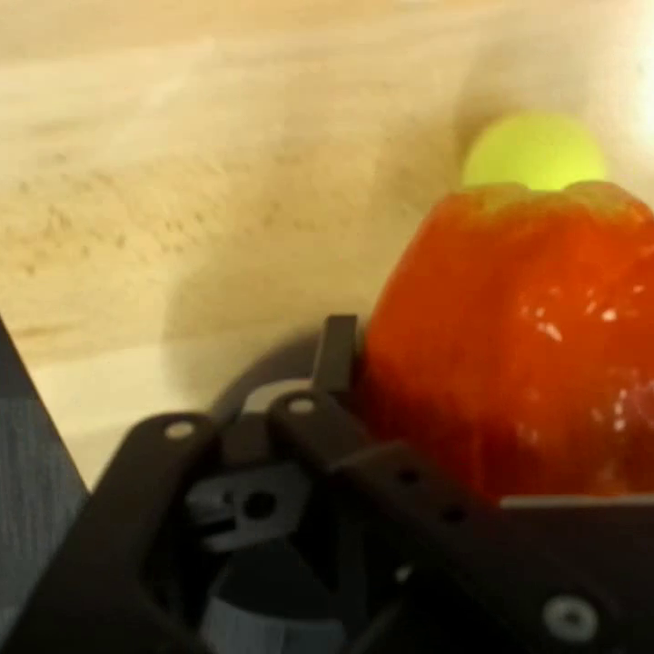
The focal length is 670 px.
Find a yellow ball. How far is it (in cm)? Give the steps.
Position in the image: (534, 151)
Opposite edges: (471, 147), (603, 155)
Span in the image = sqrt((603 - 471)**2 + (155 - 147)**2) = 132 px
True span ~ 5.4 cm
Depth = focal length * true span / span in the image = 670 * 5.4 / 132 = 27.4 cm
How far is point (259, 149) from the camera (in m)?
0.271
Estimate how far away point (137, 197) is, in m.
0.271
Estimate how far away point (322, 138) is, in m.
0.274
